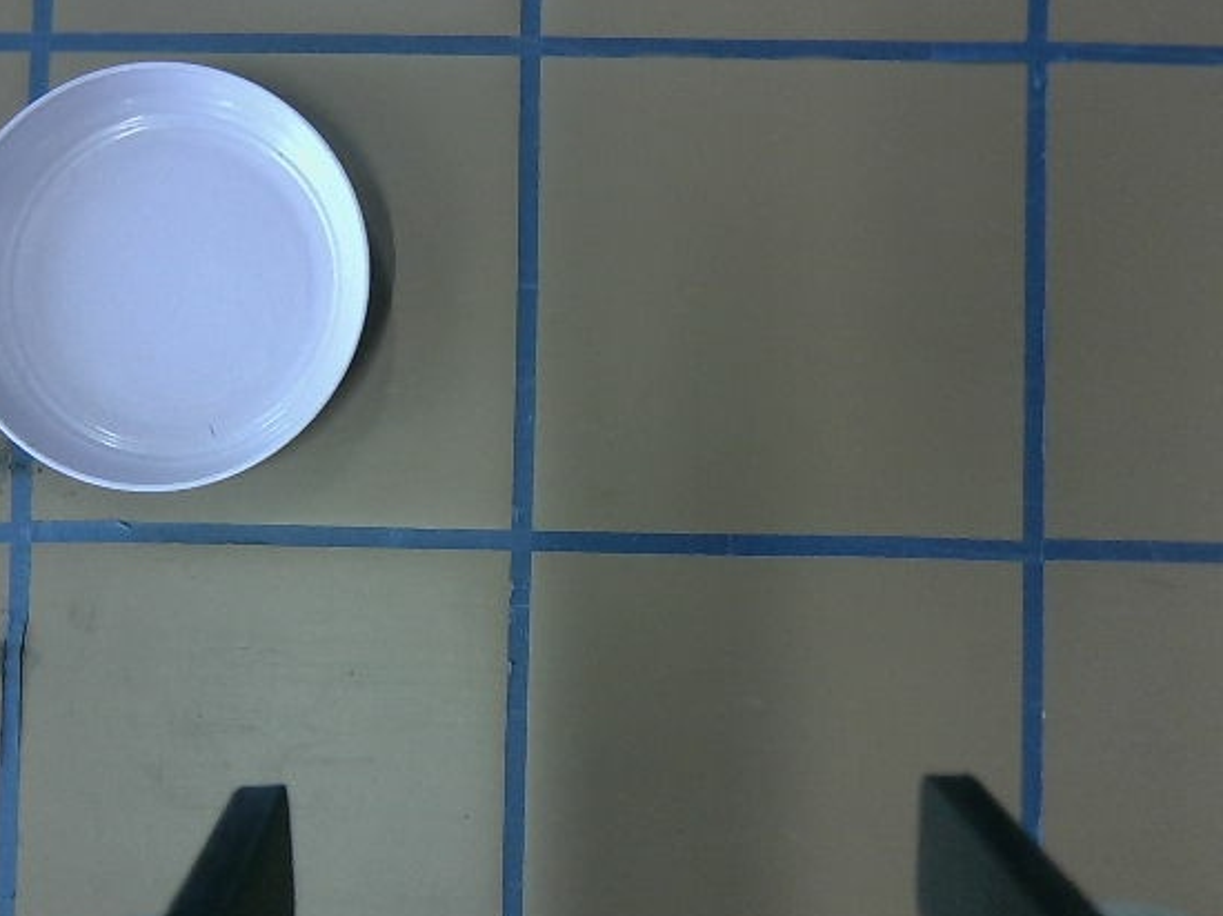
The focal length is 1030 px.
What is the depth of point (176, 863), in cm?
48.1
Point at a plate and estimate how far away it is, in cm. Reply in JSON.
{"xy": [152, 279], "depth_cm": 49.1}
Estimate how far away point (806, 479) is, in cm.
48.2
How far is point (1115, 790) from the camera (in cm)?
47.2
